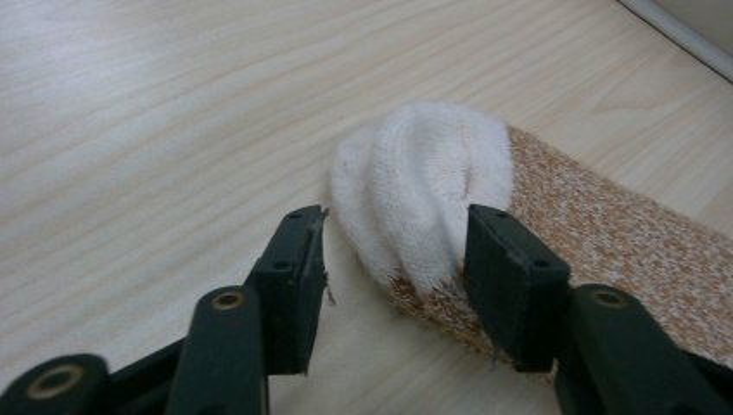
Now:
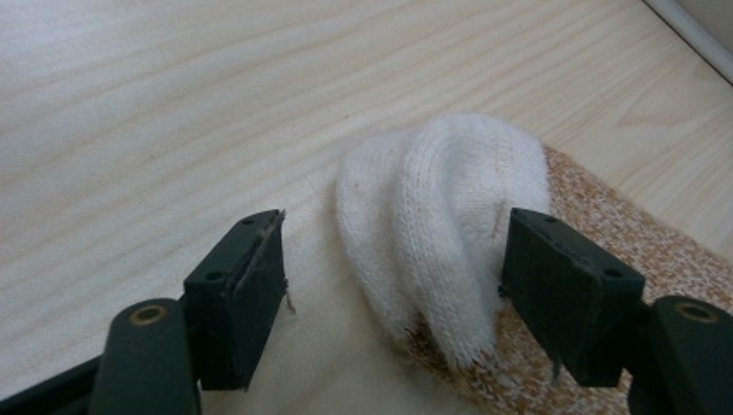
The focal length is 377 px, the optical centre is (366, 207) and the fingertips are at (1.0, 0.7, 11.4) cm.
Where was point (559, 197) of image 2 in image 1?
[522, 165]
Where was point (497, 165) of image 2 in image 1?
[463, 141]
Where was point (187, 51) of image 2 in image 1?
[211, 74]
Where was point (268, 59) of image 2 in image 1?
[276, 76]
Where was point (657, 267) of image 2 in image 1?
[616, 223]
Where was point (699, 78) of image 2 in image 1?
[676, 65]
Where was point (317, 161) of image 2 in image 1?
[318, 153]
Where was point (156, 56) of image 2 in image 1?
[187, 80]
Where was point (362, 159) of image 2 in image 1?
[351, 146]
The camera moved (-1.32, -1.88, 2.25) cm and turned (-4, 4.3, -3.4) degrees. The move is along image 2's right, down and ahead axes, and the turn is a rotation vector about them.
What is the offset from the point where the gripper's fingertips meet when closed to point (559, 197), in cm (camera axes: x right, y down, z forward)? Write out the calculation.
Match in image 1: (522, 165)
Lens distortion: small
With the camera's turn undone = (522, 165) rotated by (4, -4.3, 3.4) degrees = (494, 148)
Shift in x = 494 - 559 = -65 px
Pixels from centre = 494 - 366 = 128 px
Depth = (focal length · move right - pixels from centre · move ahead) / shift = (377 · (-1.32) - 128 · 2.25) / (-65) = (-497.64 - 288) / (-65) = -785.64 / (-65) = 12.1 cm
Right of the camera = (x - centre x) · depth / focal length = (559 - 366) · 12.1 / 377 = 6.2 cm
Down from the camera = (y - centre y) · depth / focal length = (197 - 207) · 12.1 / 377 = -0.3 cm
From the fingertips = (right, down, depth) - fingertips = (6.2, -0.3, 12.1) - (1.0, 0.7, 11.4) = (5.2, -1.0, 0.7) cm
Is that point where the fingertips would close? no
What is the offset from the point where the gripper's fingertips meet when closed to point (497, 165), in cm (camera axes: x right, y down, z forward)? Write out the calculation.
Match in image 1: (463, 141)
Lens distortion: small
With the camera's turn undone = (463, 141) rotated by (4, -4.3, 3.4) degrees = (439, 120)
Shift in x = 439 - 497 = -58 px
Pixels from centre = 439 - 366 = 73 px
Depth = (focal length · move right - pixels from centre · move ahead) / shift = (377 · (-1.32) - 73 · 2.25) / (-58) = (-497.64 - 164.25) / (-58) = -661.89 / (-58) = 11.4 cm
Right of the camera = (x - centre x) · depth / focal length = (497 - 366) · 11.4 / 377 = 4.0 cm
Down from the camera = (y - centre y) · depth / focal length = (165 - 207) · 11.4 / 377 = -1.3 cm
From the fingertips = (right, down, depth) - fingertips = (4.0, -1.3, 11.4) - (1.0, 0.7, 11.4) = (3.0, -2.0, 0.0) cm
Is that point where the fingertips would close? no
